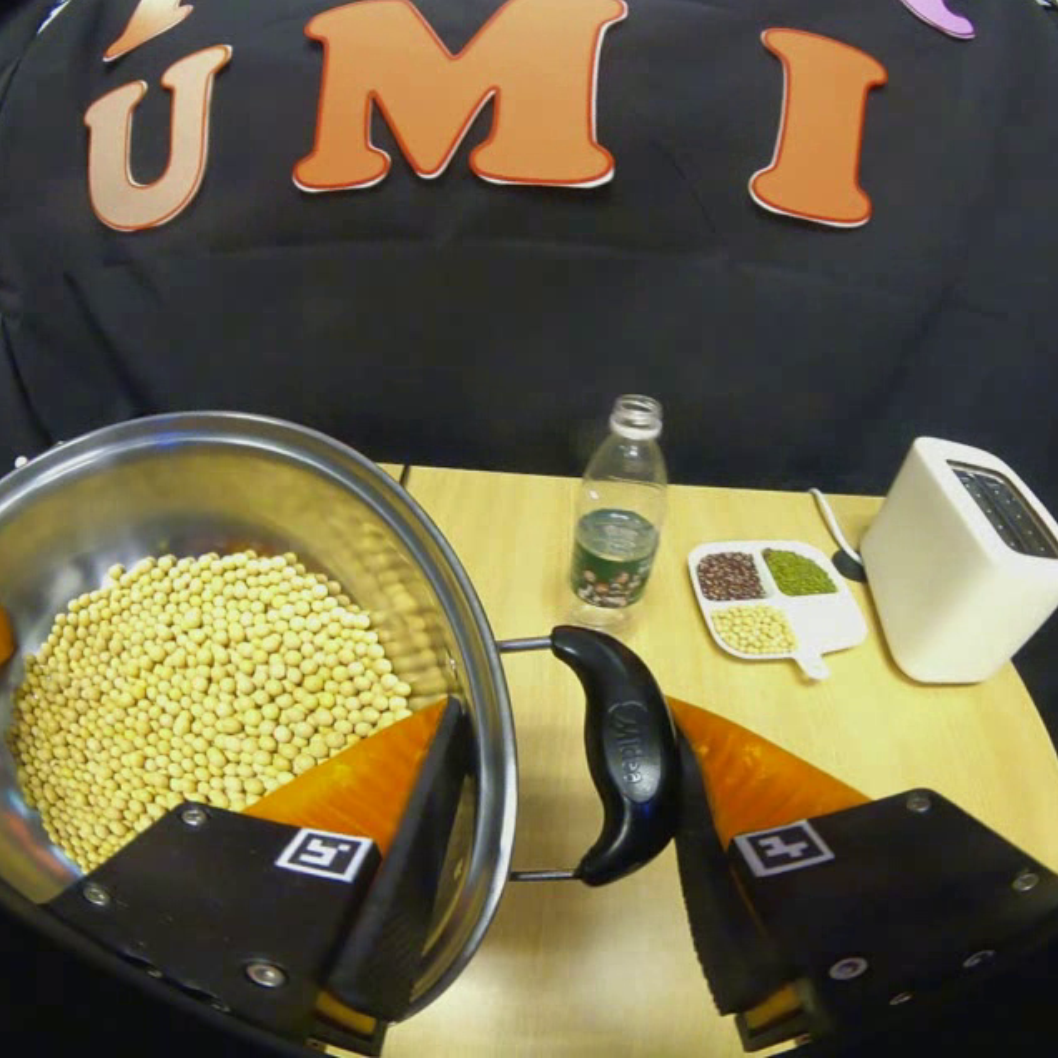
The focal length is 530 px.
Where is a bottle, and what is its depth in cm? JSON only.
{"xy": [619, 506], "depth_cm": 33.3}
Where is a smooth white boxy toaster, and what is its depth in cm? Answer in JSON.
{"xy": [967, 553], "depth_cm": 30.8}
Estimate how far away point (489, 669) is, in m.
0.12
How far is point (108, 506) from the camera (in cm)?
18.6
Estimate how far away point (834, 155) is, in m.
0.43
